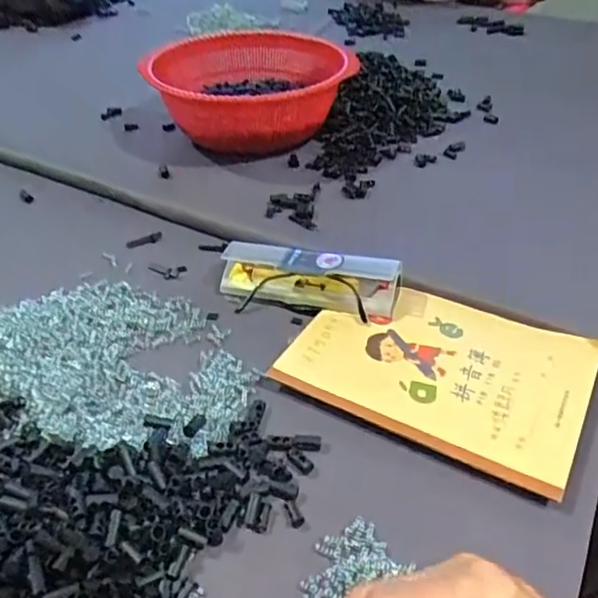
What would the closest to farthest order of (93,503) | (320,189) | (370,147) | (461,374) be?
(93,503)
(461,374)
(320,189)
(370,147)

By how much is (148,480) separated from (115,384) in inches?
4.31

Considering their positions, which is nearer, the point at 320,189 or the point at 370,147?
the point at 320,189

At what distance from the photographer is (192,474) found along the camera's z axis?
0.372 m

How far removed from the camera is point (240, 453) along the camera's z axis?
395 millimetres

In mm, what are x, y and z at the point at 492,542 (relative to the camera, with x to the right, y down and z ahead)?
(119, 150, 368)

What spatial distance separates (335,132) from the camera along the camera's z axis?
73.2 cm

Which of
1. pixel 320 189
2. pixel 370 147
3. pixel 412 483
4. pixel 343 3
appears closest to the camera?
pixel 412 483

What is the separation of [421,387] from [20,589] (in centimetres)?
27.5

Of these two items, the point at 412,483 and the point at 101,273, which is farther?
the point at 101,273

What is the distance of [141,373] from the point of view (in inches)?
17.94

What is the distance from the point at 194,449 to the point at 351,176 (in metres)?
0.375

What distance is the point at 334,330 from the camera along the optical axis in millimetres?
474

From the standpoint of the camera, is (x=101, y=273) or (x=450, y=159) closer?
(x=101, y=273)

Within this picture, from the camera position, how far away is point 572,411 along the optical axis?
1.323 ft

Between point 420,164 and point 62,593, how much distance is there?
55.2 centimetres

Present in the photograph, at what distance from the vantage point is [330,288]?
50.6cm

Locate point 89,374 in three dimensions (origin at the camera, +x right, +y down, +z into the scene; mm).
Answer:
(-158, 57, 450)

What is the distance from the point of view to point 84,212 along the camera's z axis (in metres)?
0.643

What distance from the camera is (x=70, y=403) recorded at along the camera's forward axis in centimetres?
42.7

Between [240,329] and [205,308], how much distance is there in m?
0.043

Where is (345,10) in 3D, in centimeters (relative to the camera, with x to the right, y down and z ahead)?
(9.6, -59.3, 122.7)

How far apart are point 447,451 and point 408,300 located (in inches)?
6.06
